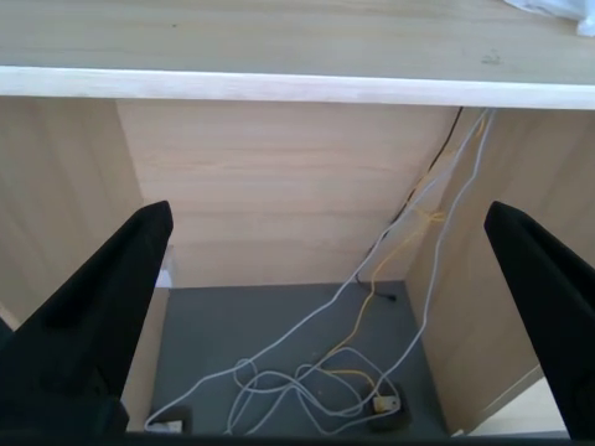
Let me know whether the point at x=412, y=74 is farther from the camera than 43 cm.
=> Nope
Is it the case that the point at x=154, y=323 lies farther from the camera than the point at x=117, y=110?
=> Yep
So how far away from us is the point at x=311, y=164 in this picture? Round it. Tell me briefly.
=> Around 93 cm.
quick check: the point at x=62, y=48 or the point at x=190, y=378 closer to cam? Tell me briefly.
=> I'd say the point at x=62, y=48.
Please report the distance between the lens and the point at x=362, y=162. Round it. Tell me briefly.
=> It's roughly 94 cm from the lens.
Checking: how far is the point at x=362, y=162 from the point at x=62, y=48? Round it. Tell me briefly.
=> Roughly 74 cm in a straight line.
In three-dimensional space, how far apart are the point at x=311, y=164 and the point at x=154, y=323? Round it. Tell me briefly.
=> Estimated: 58 cm.
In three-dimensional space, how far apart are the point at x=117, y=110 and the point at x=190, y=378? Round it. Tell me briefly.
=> Somewhere around 67 cm.
